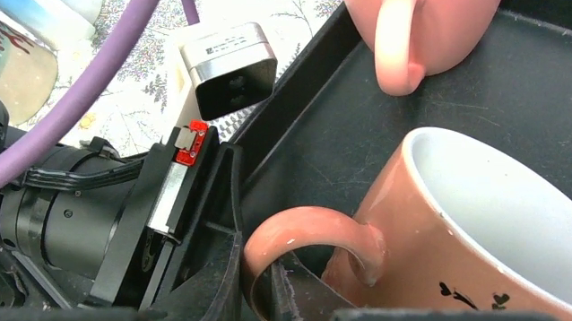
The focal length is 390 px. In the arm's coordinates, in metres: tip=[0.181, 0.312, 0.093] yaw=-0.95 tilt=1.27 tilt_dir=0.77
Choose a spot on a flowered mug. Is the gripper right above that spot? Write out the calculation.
Flowered mug: pixel (492, 236)
Going straight down, the gripper lands at: (323, 275)
Gap right in the picture ≈ 0.080 m
Gap up in the picture ≈ -0.003 m
Picture right, in the arm's axes = (cos(yaw), sin(yaw)) = (cos(-0.95), sin(-0.95)) = (0.582, -0.813)
Picture up, in the arm's axes = (-sin(yaw), cos(yaw)) = (0.813, 0.582)
Move = gap right * picture right + gap up * picture up = 0.080 * (0.582, -0.813) + (-0.003) * (0.813, 0.582) = (0.044, -0.067) m
Goal = tip + move = (0.181, 0.312) + (0.044, -0.067) = (0.225, 0.245) m
Distance to move = sqrt(0.044^2 + (-0.067)^2) = 0.080 m
Lined up (within 0.02 m)? 0.080 >= 0.02, so no
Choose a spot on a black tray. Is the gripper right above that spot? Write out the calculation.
Black tray: pixel (555, 83)
Going straight down, the gripper lands at: (323, 275)
Gap right in the picture ≈ 0.133 m
Gap up in the picture ≈ 0.090 m
Picture right, in the arm's axes = (cos(yaw), sin(yaw)) = (cos(-0.95), sin(-0.95)) = (0.582, -0.813)
Picture up, in the arm's axes = (-sin(yaw), cos(yaw)) = (0.813, 0.582)
Move = gap right * picture right + gap up * picture up = 0.133 * (0.582, -0.813) + 0.090 * (0.813, 0.582) = (0.151, -0.056) m
Goal = tip + move = (0.181, 0.312) + (0.151, -0.056) = (0.332, 0.256) m
Distance to move = sqrt(0.151^2 + (-0.056)^2) = 0.161 m
Lined up (within 0.02 m)? 0.161 >= 0.02, so no
